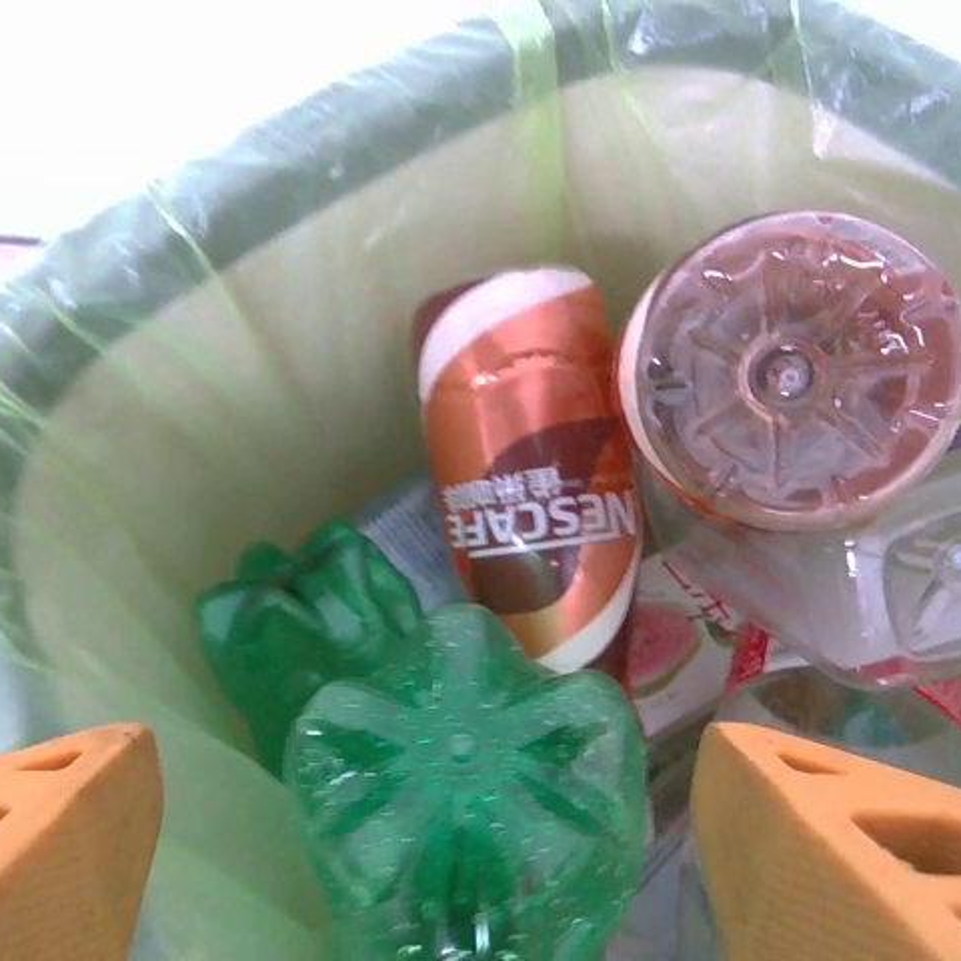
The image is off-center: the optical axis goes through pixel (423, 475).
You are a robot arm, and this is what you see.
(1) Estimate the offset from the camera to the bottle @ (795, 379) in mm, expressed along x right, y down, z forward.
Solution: (67, -17, 142)
